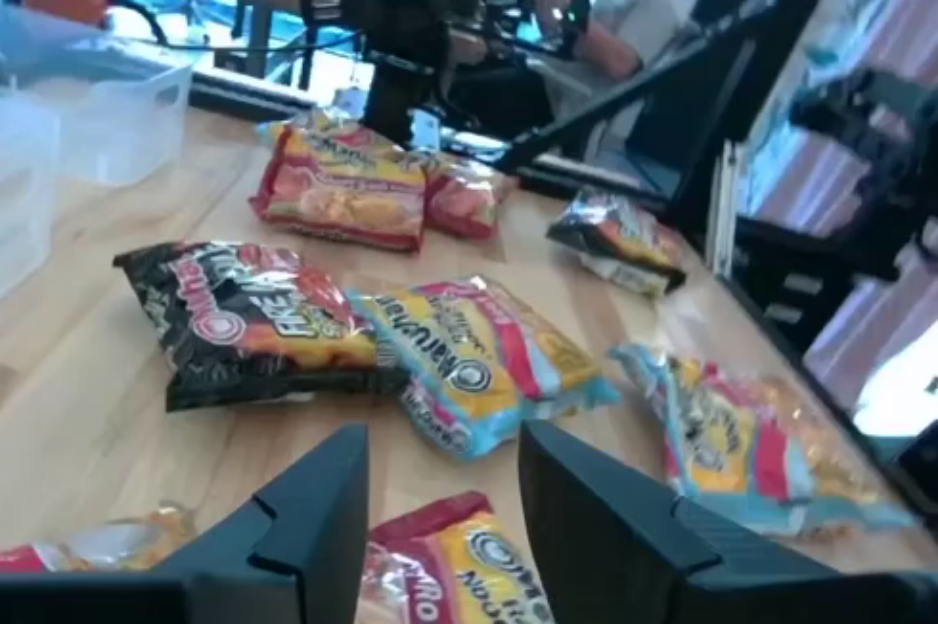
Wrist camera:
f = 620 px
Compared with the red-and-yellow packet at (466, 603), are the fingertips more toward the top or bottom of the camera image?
top
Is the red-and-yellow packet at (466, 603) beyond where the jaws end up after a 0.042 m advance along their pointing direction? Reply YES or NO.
YES
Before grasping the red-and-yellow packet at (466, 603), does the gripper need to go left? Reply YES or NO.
NO
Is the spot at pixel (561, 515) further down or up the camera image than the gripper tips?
down
